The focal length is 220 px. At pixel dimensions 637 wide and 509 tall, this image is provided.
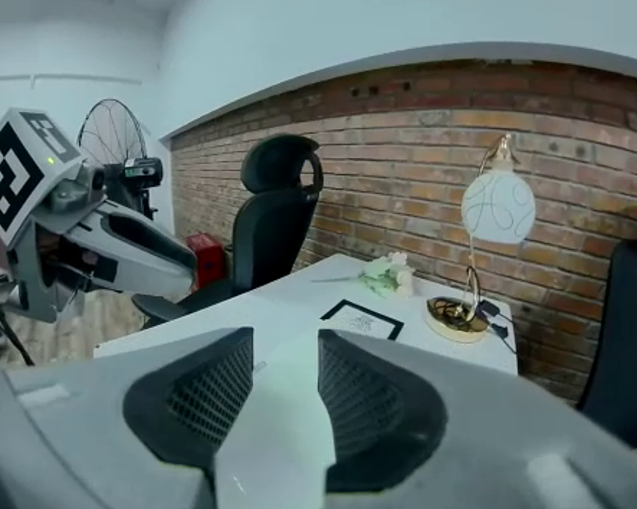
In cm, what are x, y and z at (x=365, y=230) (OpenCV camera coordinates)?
(17.8, -8.6, 80.9)

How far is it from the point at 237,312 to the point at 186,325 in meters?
0.115

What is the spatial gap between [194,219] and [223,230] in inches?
22.99

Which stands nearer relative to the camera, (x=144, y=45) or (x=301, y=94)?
(x=301, y=94)

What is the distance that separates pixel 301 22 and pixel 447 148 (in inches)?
28.38

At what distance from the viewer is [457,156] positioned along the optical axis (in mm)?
557

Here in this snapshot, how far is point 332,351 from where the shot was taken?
100 millimetres

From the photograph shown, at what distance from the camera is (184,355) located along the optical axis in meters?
0.069

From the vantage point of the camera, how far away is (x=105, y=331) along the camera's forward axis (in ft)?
3.498

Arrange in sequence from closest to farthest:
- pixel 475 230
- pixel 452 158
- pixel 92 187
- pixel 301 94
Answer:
pixel 92 187
pixel 475 230
pixel 452 158
pixel 301 94

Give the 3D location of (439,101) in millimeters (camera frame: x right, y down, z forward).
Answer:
(386, -447, 531)

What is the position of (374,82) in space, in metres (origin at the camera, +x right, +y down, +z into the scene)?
(0.217, -0.589, 0.618)

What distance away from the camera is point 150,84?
1.576m

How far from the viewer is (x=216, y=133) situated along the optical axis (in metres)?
1.279

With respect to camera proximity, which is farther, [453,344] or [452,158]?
[452,158]

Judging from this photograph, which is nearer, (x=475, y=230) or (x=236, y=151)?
(x=475, y=230)

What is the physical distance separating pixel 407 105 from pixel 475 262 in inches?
20.95

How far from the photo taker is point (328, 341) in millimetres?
103

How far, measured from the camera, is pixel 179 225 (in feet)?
7.096

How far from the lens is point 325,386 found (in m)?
0.108

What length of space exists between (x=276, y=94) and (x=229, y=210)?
0.830m

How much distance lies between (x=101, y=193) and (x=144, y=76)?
2.954 metres

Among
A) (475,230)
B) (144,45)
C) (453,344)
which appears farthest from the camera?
(144,45)
